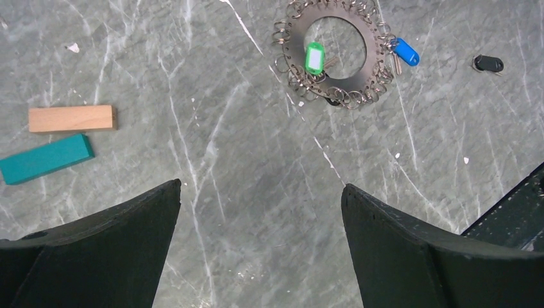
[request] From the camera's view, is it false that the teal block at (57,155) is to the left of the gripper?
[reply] No
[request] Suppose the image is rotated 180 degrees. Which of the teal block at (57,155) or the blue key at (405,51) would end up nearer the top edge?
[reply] The teal block
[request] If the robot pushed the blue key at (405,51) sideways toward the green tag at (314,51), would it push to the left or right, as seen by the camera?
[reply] Left
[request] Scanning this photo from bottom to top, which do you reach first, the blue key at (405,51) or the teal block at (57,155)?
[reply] The teal block
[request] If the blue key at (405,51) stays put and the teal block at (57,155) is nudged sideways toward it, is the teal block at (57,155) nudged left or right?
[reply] Right
